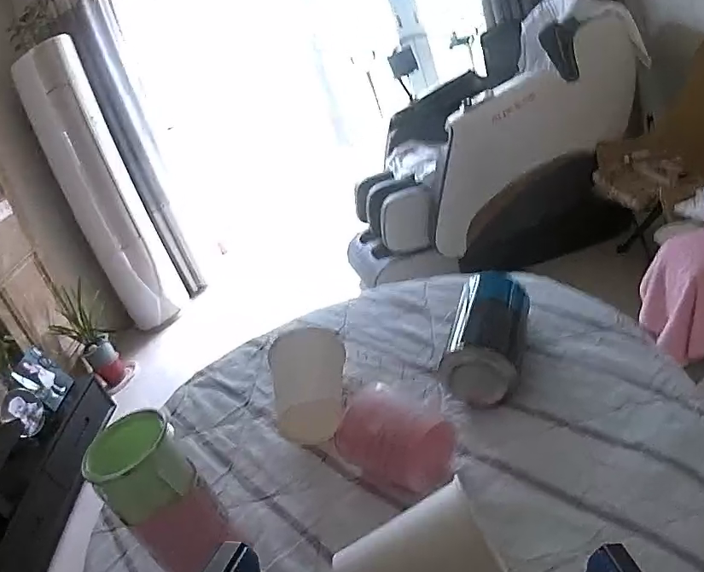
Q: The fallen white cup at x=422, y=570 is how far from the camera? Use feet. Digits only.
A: 0.8
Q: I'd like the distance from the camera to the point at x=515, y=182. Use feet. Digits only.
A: 5.9
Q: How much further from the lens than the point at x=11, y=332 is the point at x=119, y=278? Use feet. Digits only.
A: 2.3
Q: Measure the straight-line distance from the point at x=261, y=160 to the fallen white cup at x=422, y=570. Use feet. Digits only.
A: 10.1
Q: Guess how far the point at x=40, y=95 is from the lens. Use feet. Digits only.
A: 7.1
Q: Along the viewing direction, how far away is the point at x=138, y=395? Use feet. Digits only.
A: 7.1
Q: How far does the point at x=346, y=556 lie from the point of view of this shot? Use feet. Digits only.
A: 0.9
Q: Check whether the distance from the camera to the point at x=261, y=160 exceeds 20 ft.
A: Nope.
